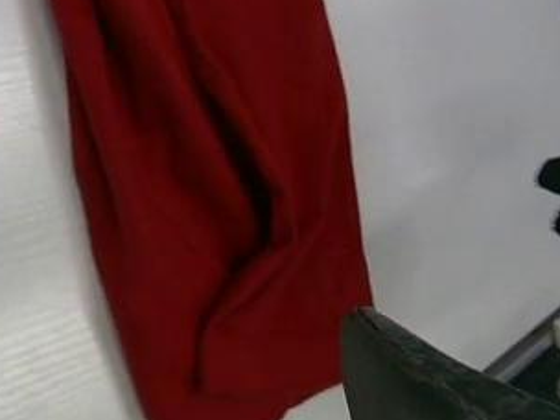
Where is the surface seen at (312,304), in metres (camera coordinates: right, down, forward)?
(0.015, 0.048, 0.368)

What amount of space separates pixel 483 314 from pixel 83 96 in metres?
0.36

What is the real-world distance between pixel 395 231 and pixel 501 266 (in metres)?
0.14

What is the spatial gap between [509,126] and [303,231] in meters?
0.29

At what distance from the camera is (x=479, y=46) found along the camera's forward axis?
567 millimetres

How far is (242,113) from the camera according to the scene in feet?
1.08

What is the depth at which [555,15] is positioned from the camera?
68.1 centimetres

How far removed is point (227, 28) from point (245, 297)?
0.13m

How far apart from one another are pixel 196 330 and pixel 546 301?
40.2cm

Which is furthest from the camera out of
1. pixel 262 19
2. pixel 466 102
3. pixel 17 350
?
pixel 466 102

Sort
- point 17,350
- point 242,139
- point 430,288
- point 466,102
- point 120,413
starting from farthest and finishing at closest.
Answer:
1. point 466,102
2. point 430,288
3. point 242,139
4. point 120,413
5. point 17,350

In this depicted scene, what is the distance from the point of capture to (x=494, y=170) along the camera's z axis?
1.867ft

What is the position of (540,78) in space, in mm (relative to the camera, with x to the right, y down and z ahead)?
(218, -111, 646)

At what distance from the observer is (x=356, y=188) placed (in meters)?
0.41

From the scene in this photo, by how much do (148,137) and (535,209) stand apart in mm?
408

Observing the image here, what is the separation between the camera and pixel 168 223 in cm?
30.7

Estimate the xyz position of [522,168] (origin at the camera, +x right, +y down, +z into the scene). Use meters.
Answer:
(0.191, -0.032, 0.605)

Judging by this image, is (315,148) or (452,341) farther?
(452,341)

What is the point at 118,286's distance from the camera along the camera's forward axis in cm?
29.1

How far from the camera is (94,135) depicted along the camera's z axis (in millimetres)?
287

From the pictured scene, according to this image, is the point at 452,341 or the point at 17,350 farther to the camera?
the point at 452,341

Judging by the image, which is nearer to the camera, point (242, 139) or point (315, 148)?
point (242, 139)

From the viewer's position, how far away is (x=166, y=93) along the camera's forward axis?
0.30 m
